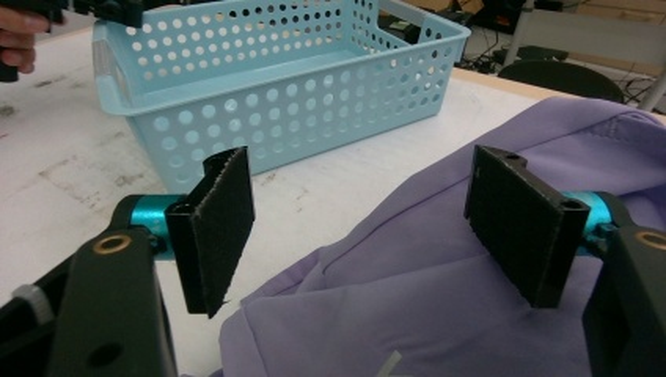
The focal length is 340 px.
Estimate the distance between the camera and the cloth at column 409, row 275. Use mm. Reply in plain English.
The depth is 113 mm.
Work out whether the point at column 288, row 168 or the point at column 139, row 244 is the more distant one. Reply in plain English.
Farther: the point at column 288, row 168
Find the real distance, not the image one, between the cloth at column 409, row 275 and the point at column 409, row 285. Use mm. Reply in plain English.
I get 4 mm.
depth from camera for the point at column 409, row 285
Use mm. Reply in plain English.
The depth is 110 mm.
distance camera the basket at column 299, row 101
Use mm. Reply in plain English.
I'd estimate 257 mm.
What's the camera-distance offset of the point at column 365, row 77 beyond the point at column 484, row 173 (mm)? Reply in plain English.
It's 181 mm deeper.
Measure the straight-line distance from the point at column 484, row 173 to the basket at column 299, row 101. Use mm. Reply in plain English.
Approximately 187 mm.
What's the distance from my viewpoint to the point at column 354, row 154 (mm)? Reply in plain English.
Roughly 303 mm from the viewpoint.
